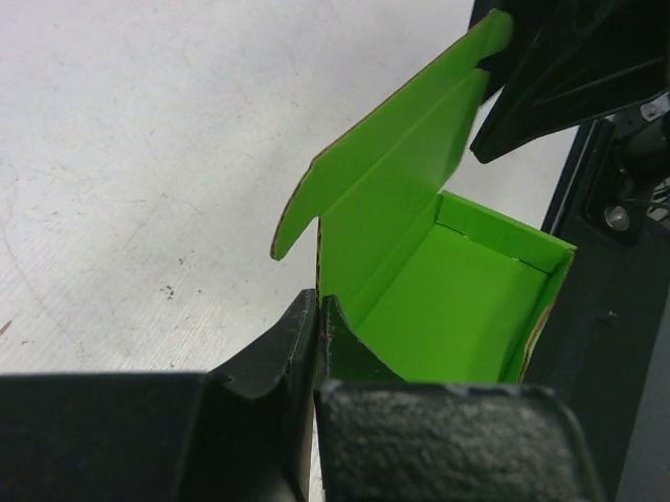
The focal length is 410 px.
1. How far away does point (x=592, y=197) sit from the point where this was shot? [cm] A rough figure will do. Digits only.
43
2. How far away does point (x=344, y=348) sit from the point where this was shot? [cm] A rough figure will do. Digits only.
9
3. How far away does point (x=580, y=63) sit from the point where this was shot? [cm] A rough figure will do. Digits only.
16
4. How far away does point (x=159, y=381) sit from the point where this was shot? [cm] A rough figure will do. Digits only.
3
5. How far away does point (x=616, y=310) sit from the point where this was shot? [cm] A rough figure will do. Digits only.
41
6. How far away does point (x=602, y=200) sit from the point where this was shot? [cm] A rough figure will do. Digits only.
43
